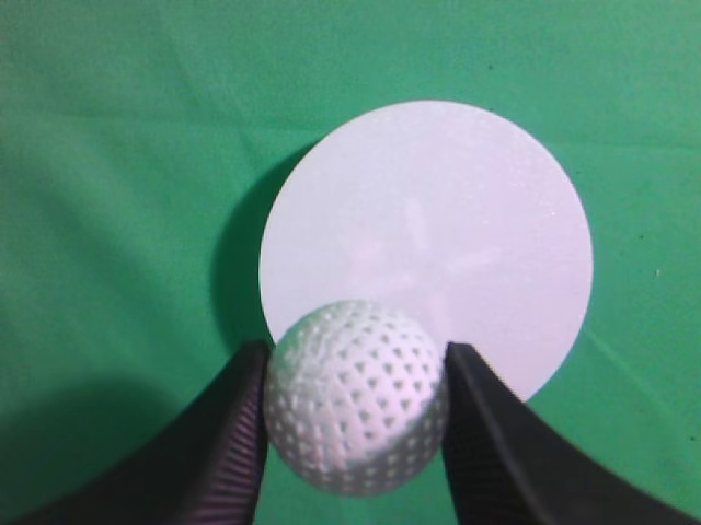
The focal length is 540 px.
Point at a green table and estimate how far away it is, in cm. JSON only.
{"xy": [99, 165], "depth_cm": 20.7}
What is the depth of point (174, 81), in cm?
20.4
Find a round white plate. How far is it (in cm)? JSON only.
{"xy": [439, 219], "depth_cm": 19.3}
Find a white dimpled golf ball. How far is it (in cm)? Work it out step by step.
Pixel: (357, 397)
Endpoints: (355, 300), (355, 496)
Apparent size = 496 - 300 = 196 px
Actual size ~ 3.7 cm
Depth = focal length * actual size / apparent size = 540 * 3.7 / 196 = 10.2 cm
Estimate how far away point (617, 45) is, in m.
0.20
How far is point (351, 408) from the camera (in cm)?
9.4
